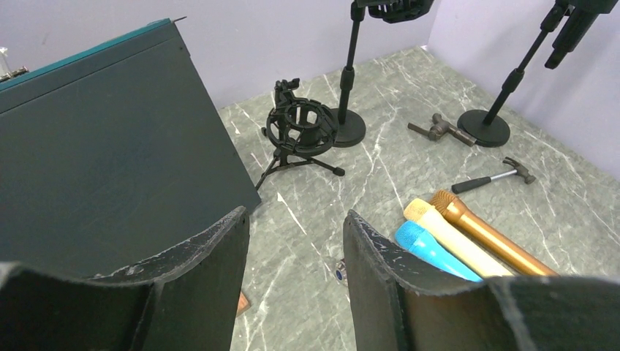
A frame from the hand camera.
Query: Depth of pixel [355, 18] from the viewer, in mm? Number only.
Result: 473
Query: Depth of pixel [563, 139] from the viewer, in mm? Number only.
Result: 713
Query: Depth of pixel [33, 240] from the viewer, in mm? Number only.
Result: 312
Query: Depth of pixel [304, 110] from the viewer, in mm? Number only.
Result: 429
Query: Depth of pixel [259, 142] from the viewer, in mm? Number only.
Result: 648
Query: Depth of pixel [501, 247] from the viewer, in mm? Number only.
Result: 489
